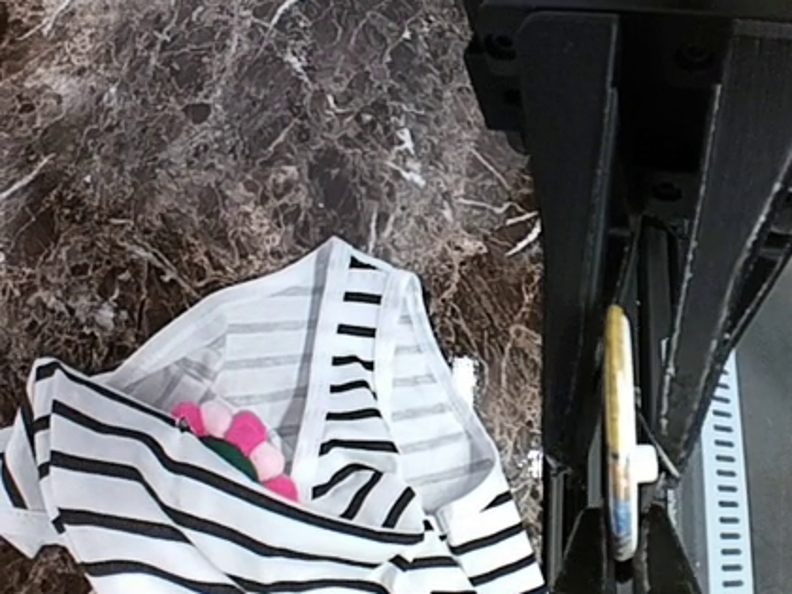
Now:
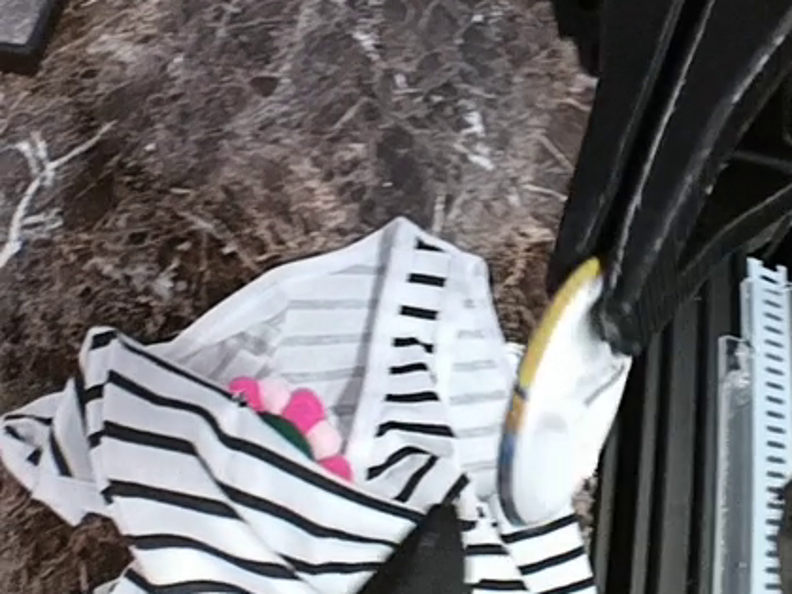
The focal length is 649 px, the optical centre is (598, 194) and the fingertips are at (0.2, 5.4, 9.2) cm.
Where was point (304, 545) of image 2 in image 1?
[253, 565]
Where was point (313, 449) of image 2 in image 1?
[257, 471]
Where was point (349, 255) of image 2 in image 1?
[286, 277]
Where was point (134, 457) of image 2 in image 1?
[82, 485]
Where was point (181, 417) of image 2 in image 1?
[126, 444]
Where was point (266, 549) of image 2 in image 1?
[216, 571]
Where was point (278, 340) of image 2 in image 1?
[219, 364]
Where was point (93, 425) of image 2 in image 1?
[41, 455]
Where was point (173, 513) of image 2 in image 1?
[123, 538]
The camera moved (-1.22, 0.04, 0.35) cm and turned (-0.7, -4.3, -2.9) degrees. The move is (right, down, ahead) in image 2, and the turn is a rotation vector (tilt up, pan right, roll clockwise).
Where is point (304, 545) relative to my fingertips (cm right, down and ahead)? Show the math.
Match in image 1: (253, 565)
Lens distortion: too large to triangulate
Depth by eye ≈ 19.3 cm
Right of the camera ≈ -10.6 cm
Down from the camera ≈ 12.7 cm
From the fingertips = (right, down, depth) - fingertips = (-10.6, 12.7, 19.3) - (0.2, 5.4, 9.2) = (-10.8, 7.3, 10.1) cm
Between the fingers? no
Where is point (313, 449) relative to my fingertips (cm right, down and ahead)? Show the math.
Match in image 1: (257, 471)
Lens distortion: too large to triangulate
Depth by eye ≈ 22.6 cm
Right of the camera ≈ -11.2 cm
Down from the camera ≈ 10.1 cm
From the fingertips = (right, down, depth) - fingertips = (-11.2, 10.1, 22.6) - (0.2, 5.4, 9.2) = (-11.4, 4.7, 13.4) cm
Between the fingers? no
